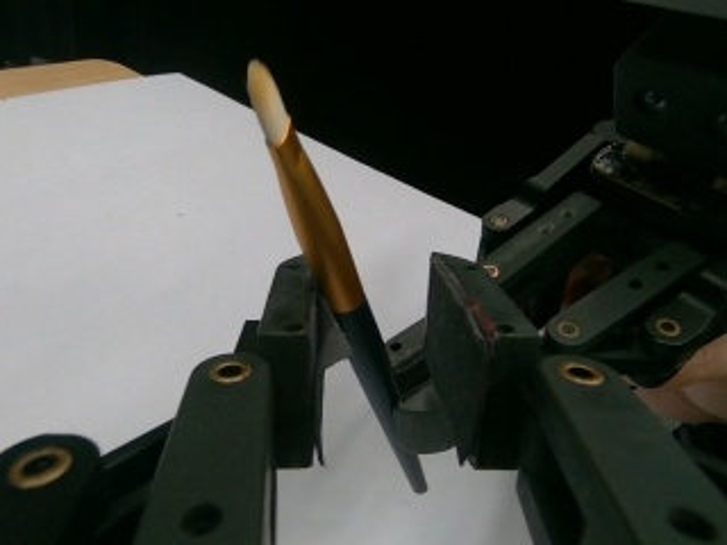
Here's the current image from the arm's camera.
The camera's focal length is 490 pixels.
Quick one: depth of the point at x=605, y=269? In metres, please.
0.164 metres

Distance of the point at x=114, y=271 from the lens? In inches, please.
10.2 inches

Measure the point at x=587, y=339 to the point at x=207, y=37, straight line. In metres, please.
1.021 metres

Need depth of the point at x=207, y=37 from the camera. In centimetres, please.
94.6 centimetres

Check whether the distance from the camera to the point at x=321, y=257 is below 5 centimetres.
no

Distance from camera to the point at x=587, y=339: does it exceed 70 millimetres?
yes

